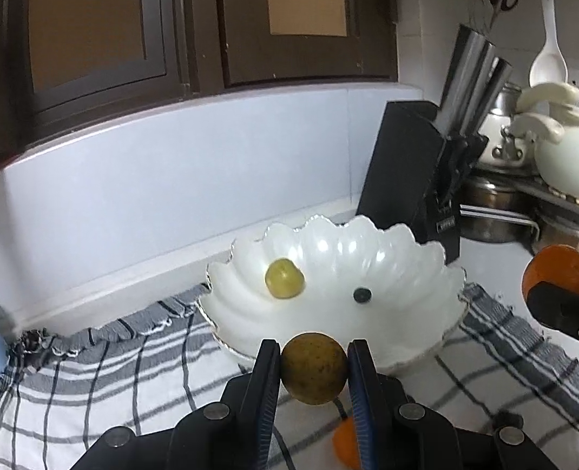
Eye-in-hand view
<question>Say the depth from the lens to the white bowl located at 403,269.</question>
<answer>Approximately 40 centimeters</answer>
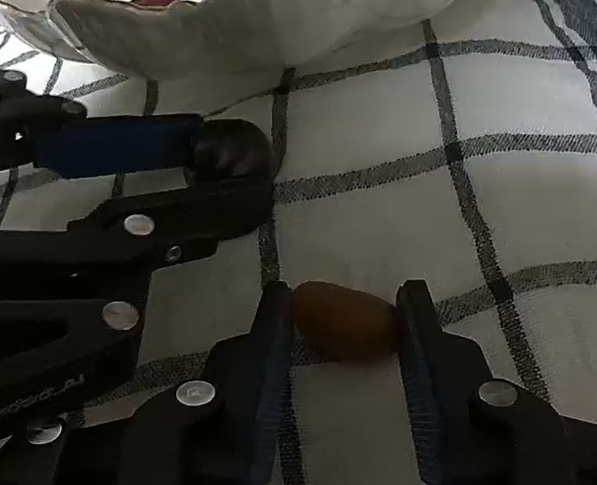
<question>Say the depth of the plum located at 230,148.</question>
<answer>Approximately 15 centimeters</answer>
